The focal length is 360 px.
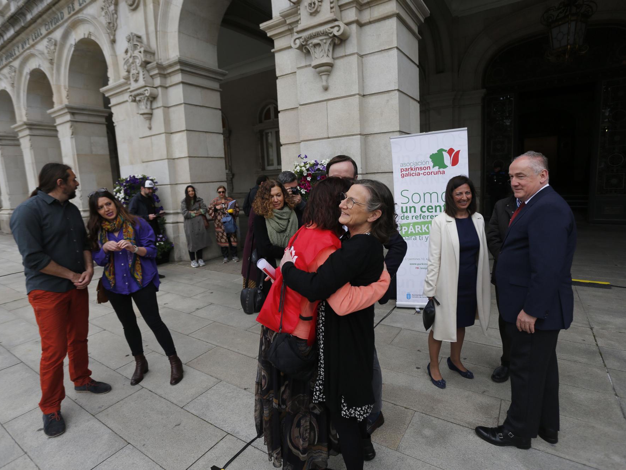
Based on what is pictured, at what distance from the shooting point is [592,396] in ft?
9.37

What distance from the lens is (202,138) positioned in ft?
27.3

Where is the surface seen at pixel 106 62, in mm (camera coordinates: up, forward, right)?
(4671, 9685, -5596)

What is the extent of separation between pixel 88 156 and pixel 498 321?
11571 millimetres

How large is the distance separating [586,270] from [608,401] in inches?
160

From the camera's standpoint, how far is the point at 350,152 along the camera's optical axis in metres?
5.44

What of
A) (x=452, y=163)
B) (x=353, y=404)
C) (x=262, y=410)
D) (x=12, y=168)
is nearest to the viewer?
(x=353, y=404)

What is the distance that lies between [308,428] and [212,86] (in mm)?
8200

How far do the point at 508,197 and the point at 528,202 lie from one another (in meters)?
1.14

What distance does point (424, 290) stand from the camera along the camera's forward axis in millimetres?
3085

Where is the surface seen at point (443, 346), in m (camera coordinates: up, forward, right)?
(-1.18, 3.83, 1.39)

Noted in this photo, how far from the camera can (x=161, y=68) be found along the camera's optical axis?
7.86 metres

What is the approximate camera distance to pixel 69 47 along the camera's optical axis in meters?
10.0

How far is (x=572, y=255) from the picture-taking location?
2.13 meters

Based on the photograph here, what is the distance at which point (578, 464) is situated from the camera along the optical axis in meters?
2.22

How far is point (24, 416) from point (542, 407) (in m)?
4.02

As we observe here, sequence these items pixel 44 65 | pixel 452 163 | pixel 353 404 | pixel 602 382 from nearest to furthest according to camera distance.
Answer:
pixel 353 404, pixel 602 382, pixel 452 163, pixel 44 65

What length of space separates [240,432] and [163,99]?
7.54 meters

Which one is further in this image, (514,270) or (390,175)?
(390,175)

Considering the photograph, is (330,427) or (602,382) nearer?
(330,427)

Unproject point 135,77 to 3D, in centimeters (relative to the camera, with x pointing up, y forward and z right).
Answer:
(351, 799, -397)

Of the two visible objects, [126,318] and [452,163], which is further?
[452,163]

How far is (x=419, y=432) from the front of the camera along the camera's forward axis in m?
2.56
